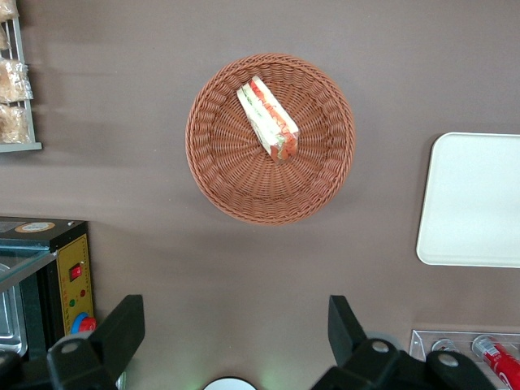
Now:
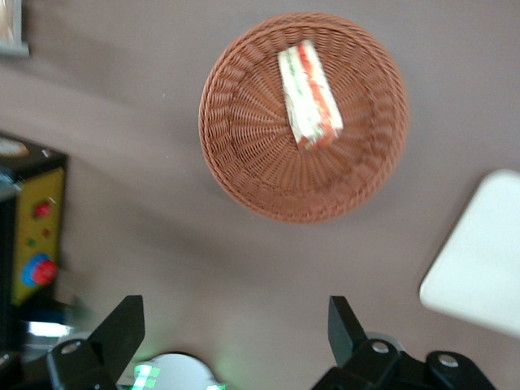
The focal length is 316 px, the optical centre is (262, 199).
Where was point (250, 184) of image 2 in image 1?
[244, 201]
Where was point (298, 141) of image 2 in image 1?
[270, 153]
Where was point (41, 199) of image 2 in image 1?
[74, 263]
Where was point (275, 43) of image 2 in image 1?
[231, 85]
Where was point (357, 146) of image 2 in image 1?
[320, 146]
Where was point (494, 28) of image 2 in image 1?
[393, 29]
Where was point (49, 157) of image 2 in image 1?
[73, 224]
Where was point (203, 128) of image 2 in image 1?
[193, 166]
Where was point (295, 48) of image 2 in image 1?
[247, 84]
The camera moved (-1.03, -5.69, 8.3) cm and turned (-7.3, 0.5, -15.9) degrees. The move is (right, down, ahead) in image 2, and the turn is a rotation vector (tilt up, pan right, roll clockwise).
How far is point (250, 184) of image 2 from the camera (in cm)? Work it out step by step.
Same point in image 1: (244, 201)
Lens distortion: small
Without the rotation = (244, 201) rotated by (7.3, -0.5, 15.9) degrees = (247, 156)
Shift in y = 156 - 184 = -28 px
Pixels from centre = 156 - 199 = -43 px
Depth = (focal length * move down - pixels from centre * move ahead) / shift = (316 * (-5.69) - (-43) * 8.3) / (-28) = (-1798.04 - (-356.9)) / (-28) = -1441.14 / (-28) = 51.5 cm
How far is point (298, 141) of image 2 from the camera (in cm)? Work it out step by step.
Same point in image 1: (270, 153)
Lens distortion: small
Without the rotation = (270, 153) rotated by (7.3, -0.5, 15.9) degrees = (286, 115)
Shift in y = 115 - 141 = -26 px
Pixels from centre = 115 - 199 = -84 px
Depth = (focal length * move down - pixels from centre * move ahead) / shift = (316 * (-5.69) - (-84) * 8.3) / (-26) = (-1798.04 - (-697.2)) / (-26) = -1100.84 / (-26) = 42.3 cm
